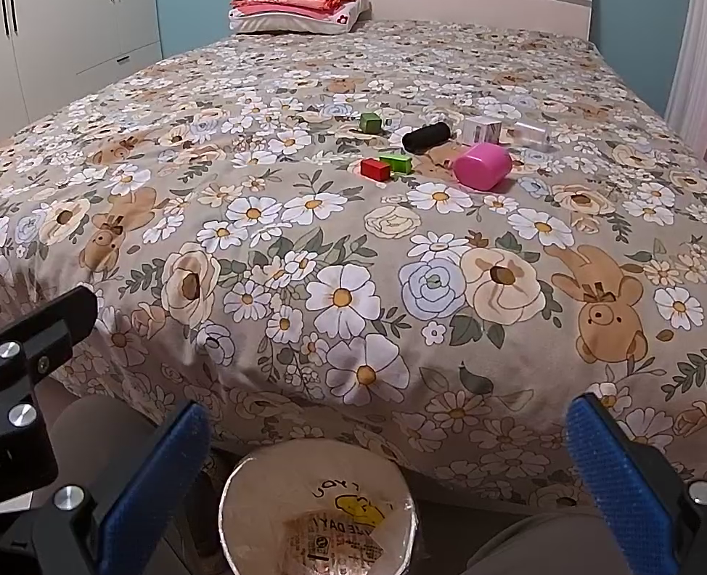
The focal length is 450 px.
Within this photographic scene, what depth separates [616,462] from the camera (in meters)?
0.077

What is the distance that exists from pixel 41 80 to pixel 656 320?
2.671m

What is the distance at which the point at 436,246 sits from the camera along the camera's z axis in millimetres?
443

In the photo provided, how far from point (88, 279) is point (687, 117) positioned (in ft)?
7.695

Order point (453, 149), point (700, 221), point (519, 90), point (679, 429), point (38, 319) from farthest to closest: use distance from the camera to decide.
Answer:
point (519, 90) > point (453, 149) > point (700, 221) > point (679, 429) > point (38, 319)

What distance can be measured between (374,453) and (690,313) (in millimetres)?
415

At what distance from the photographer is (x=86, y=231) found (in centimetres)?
53.1

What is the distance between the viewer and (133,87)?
1.237 meters

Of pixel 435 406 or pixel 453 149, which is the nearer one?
pixel 435 406

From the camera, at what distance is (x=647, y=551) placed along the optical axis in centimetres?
5.9

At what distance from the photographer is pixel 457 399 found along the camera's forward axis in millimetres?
392

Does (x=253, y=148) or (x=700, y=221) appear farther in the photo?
(x=253, y=148)

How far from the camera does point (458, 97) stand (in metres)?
0.919

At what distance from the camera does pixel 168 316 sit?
46.8cm

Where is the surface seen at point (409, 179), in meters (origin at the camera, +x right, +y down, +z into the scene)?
(0.073, -0.145, 0.581)

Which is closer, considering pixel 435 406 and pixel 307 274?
pixel 435 406

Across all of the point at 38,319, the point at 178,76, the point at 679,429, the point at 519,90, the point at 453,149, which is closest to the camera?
the point at 38,319

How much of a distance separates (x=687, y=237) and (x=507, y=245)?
0.285 meters

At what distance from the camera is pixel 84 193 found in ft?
2.005

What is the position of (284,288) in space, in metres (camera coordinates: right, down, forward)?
(-0.068, 0.001, 0.439)

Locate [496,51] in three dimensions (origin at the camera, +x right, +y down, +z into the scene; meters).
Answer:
(0.546, -0.928, 1.497)

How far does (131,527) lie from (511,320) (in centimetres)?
36.6

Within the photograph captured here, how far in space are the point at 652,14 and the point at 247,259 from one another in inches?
95.23
